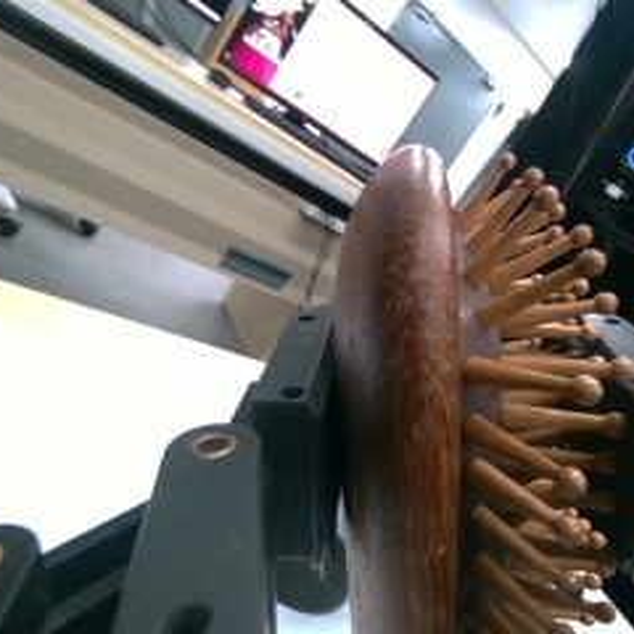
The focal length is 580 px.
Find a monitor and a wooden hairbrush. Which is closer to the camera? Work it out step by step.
Monitor: pixel (310, 56), depth ≈ 171.7 cm
Wooden hairbrush: pixel (482, 431), depth ≈ 8.4 cm
Depths: 8.4 < 171.7
Closer to the camera: wooden hairbrush
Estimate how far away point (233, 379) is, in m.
0.535
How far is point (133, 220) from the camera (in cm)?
143.7
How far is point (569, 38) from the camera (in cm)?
478.7
